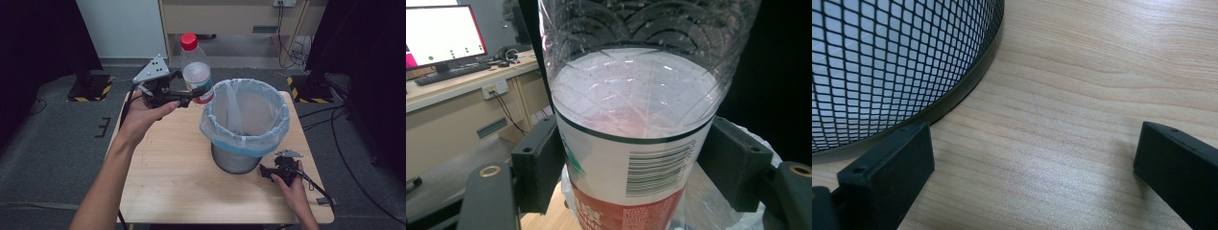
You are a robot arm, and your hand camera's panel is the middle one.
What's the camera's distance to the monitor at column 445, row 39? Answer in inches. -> 55.8
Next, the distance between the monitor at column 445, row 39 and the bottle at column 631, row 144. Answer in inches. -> 72.8
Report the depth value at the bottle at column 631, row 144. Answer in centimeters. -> 5.9
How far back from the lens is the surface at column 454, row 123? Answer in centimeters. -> 126.8
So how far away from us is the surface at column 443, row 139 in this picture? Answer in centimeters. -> 123.0
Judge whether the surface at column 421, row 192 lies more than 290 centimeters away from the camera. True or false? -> False.
